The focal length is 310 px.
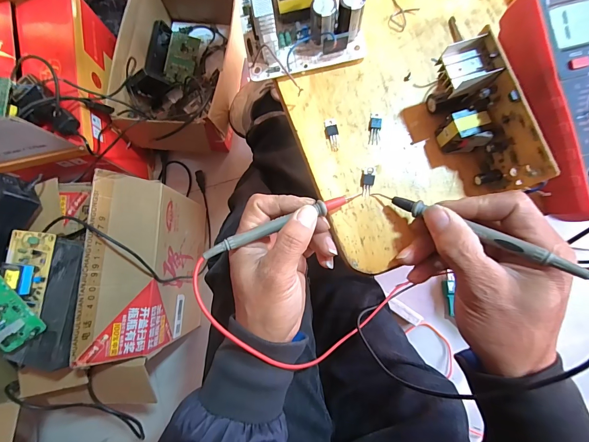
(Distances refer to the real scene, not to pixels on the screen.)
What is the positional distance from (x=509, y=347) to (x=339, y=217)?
0.15 m

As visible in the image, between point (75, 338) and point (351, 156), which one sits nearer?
point (351, 156)

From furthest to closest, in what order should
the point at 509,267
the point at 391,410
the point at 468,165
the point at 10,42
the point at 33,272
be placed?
1. the point at 10,42
2. the point at 33,272
3. the point at 391,410
4. the point at 468,165
5. the point at 509,267

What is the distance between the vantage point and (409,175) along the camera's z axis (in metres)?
0.28

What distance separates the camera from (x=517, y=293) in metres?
0.21

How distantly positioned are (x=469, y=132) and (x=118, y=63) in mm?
783

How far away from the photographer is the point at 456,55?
24.4cm

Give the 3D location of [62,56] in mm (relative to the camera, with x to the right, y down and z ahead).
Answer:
(-480, -340, 630)

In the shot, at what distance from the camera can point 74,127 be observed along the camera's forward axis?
589 millimetres

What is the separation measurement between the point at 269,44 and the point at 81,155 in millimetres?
532

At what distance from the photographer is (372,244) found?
0.28 metres

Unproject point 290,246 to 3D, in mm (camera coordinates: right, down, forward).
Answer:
(-3, 20, 242)

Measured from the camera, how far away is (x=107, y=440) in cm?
77.9

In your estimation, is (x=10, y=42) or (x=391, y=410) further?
(x=10, y=42)

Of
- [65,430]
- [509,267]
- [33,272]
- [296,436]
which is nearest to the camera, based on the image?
[509,267]

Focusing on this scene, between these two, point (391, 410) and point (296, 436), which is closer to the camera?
point (296, 436)

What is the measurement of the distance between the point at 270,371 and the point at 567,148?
0.28m

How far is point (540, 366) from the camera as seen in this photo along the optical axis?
8.56 inches

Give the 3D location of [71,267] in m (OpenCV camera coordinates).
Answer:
(-0.340, 0.070, 0.461)

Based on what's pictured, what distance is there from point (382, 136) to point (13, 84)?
0.69m

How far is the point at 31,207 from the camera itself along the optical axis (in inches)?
21.12

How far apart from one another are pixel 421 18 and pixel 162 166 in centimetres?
75.9

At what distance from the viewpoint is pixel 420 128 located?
289mm
